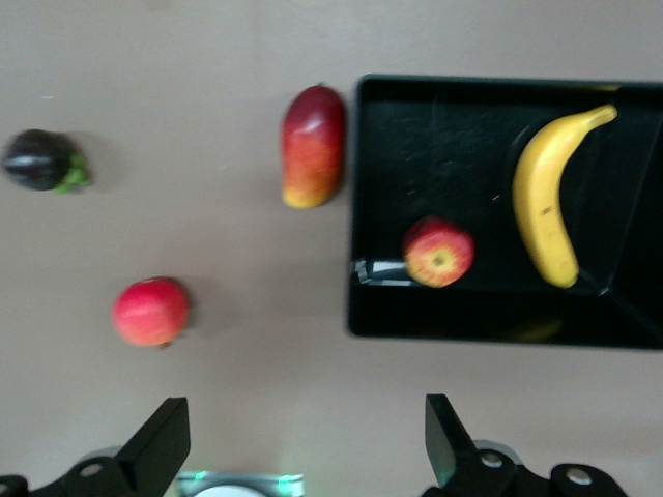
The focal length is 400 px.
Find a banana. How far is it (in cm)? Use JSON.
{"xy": [549, 150], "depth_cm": 38.5}
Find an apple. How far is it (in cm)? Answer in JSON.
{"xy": [438, 249], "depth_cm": 39.7}
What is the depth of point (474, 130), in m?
0.414
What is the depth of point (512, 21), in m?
0.376
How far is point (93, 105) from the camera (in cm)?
42.1
